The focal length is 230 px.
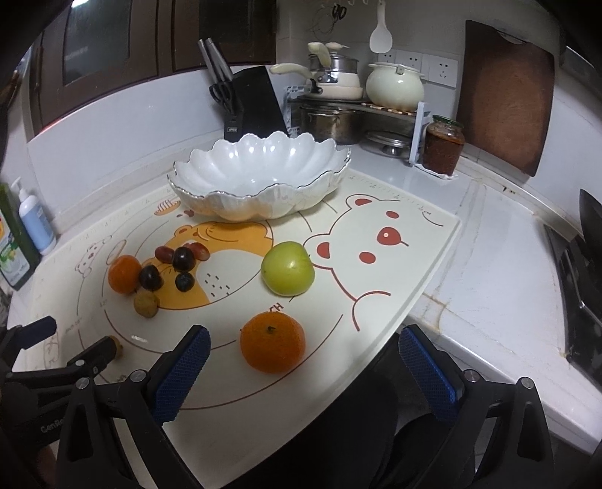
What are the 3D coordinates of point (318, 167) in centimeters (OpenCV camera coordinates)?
(2.5, -16.3, 39.4)

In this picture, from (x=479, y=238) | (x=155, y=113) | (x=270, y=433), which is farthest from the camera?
(x=155, y=113)

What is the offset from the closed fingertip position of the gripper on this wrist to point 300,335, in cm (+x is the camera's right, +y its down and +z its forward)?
(-0.4, 1.7, 2.8)

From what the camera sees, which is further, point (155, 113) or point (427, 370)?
point (155, 113)

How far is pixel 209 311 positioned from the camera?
7.96 inches

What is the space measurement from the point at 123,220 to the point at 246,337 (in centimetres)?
35.8

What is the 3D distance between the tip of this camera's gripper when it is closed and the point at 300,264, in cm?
7.1

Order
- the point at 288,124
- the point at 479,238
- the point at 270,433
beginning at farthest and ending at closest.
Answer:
the point at 288,124 → the point at 479,238 → the point at 270,433

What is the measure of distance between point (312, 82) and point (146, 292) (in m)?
0.623

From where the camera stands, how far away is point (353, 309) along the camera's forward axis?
0.207 metres

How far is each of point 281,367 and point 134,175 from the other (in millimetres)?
544

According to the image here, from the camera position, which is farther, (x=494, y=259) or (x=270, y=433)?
(x=494, y=259)

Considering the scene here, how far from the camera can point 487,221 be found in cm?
33.6

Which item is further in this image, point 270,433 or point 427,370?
point 270,433

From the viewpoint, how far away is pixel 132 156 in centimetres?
39.8

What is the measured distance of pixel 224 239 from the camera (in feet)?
0.922

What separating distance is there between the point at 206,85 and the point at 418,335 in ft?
2.164

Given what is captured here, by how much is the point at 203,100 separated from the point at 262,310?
563 millimetres

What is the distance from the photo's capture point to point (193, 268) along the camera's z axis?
241 millimetres

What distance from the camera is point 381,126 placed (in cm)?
62.4

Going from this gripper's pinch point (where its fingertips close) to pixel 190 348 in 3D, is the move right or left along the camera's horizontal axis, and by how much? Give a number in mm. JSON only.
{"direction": "left", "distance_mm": 50}

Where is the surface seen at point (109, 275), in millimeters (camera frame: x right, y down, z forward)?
(-216, 18, 190)

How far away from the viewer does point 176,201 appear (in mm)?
364

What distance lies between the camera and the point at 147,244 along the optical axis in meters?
0.276

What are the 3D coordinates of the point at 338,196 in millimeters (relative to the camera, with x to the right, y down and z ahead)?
(56, -100, 362)

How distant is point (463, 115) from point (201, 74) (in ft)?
2.266

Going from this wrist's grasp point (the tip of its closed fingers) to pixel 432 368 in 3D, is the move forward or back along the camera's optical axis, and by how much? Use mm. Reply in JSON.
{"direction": "back", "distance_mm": 57}
